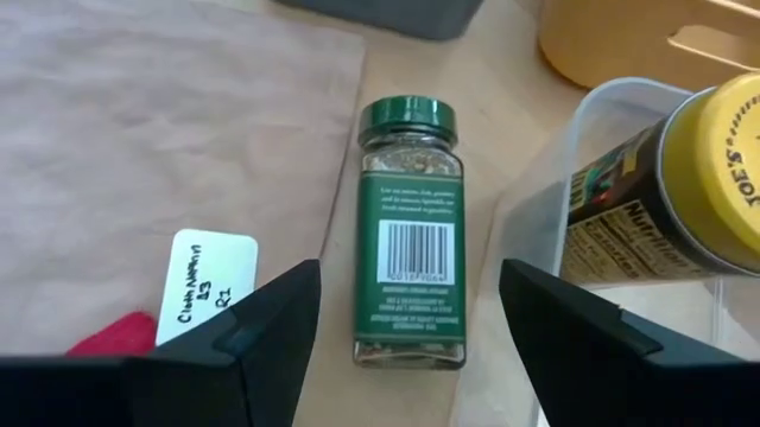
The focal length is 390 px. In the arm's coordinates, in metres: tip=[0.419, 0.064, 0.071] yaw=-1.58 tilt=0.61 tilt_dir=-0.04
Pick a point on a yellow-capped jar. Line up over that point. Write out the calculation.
Yellow-capped jar: pixel (677, 189)
Where the gripper would land: (406, 284)
Error right in the picture ≈ 0.057 m
Error up in the picture ≈ 0.018 m
Picture right, in the arm's axes = (cos(yaw), sin(yaw)) = (cos(-1.58), sin(-1.58)) = (-0.009, -1.000)
Picture up, in the arm's axes = (-sin(yaw), cos(yaw)) = (1.000, -0.009)
Move = error right × picture right + error up × picture up = 0.057 × (-0.009, -1.000) + 0.018 × (1.000, -0.009) = (0.017, -0.057) m
New position = tip + move = (0.419, 0.064) + (0.017, -0.057) = (0.436, 0.007) m
Distance to move = √(0.017² + (-0.057)²) = 0.059 m
Already lined up (within 0.02 m)? 0.059 ≥ 0.02, so no
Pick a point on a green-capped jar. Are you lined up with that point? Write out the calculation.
Green-capped jar: pixel (407, 235)
Where the gripper would land: (406, 284)
Error right in the picture ≈ 0.001 m
Error up in the picture ≈ 0.018 m
Picture right, in the arm's axes = (cos(yaw), sin(yaw)) = (cos(-1.58), sin(-1.58)) = (-0.009, -1.000)
Picture up, in the arm's axes = (-sin(yaw), cos(yaw)) = (1.000, -0.009)
Move = error right × picture right + error up × picture up = 0.001 × (-0.009, -1.000) + 0.018 × (1.000, -0.009) = (0.018, -0.001) m
New position = tip + move = (0.419, 0.064) + (0.018, -0.001) = (0.437, 0.063) m
Distance to move = √(0.018² + (-0.001)²) = 0.018 m
Lined up (within 0.02 m)? 0.018 < 0.02, so yes
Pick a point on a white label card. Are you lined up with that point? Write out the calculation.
White label card: pixel (209, 285)
Where the gripper would land: (406, 284)
Error right in the picture ≈ -0.083 m
Error up in the picture ≈ 0.000 m
Picture right, in the arm's axes = (cos(yaw), sin(yaw)) = (cos(-1.58), sin(-1.58)) = (-0.009, -1.000)
Picture up, in the arm's axes = (-sin(yaw), cos(yaw)) = (1.000, -0.009)
Move = error right × picture right + error up × picture up = -0.083 × (-0.009, -1.000) + 0.000 × (1.000, -0.009) = (0.001, 0.083) m
New position = tip + move = (0.419, 0.064) + (0.001, 0.083) = (0.420, 0.147) m
Distance to move = √(0.001² + 0.083²) = 0.083 m
Lined up (within 0.02 m)? 0.083 ≥ 0.02, so no
